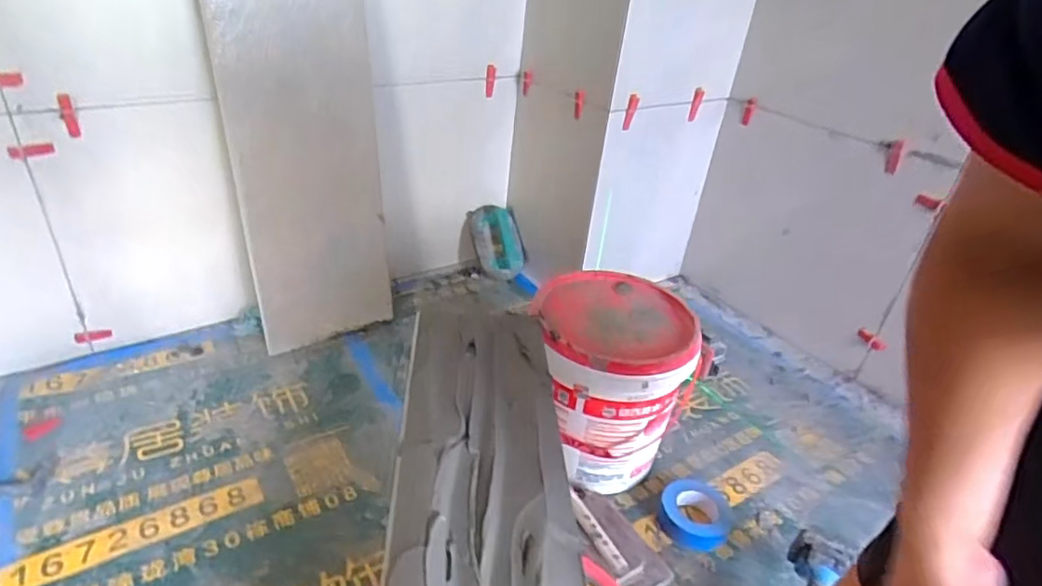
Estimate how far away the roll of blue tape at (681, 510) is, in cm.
112.4
